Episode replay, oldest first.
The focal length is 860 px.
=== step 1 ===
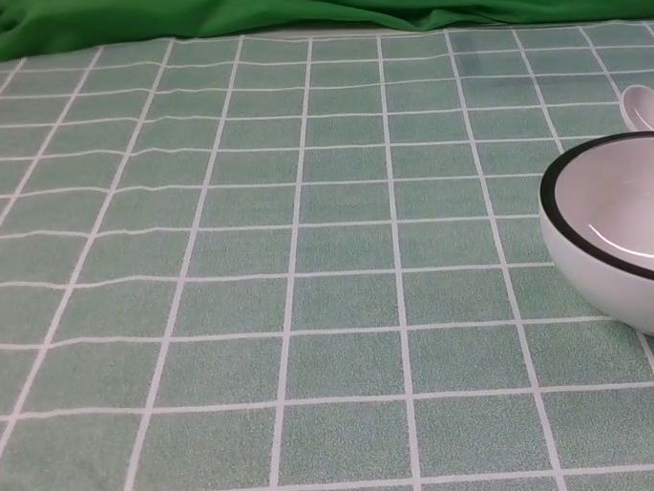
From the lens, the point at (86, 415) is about 328 mm away.
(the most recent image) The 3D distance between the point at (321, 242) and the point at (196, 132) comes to 138 mm.
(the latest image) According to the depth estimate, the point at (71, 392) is 339 mm from the camera.
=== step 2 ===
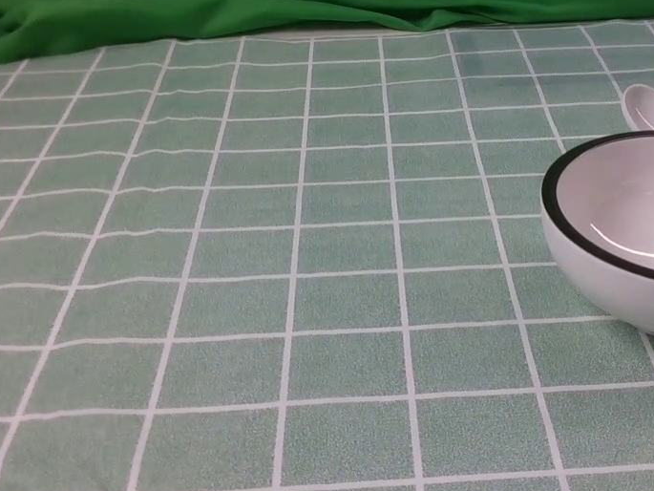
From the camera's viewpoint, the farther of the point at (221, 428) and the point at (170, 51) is the point at (170, 51).
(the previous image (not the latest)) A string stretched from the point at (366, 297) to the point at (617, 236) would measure 109 mm.
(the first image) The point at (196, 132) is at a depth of 507 mm.
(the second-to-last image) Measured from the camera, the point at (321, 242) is 408 mm away.
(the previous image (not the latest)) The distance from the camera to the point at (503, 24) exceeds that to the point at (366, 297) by 247 mm.
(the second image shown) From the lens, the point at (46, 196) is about 461 mm away.
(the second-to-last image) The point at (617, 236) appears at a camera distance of 344 mm.
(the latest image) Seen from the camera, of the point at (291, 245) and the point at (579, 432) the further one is the point at (291, 245).
